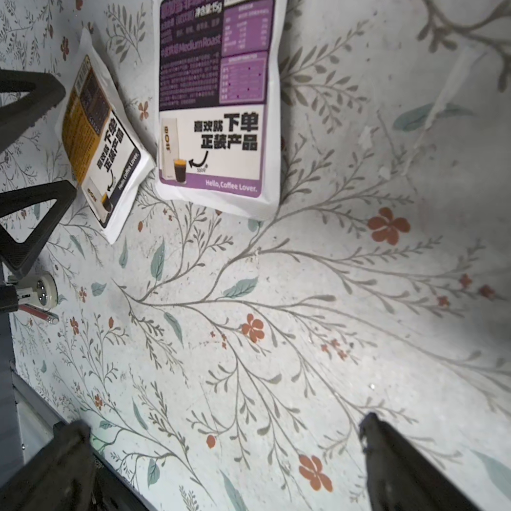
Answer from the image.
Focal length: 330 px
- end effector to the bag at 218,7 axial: 12.9 cm.
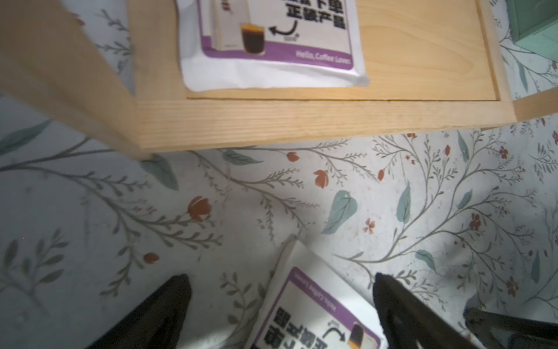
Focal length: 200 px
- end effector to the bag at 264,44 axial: 4.4 cm.
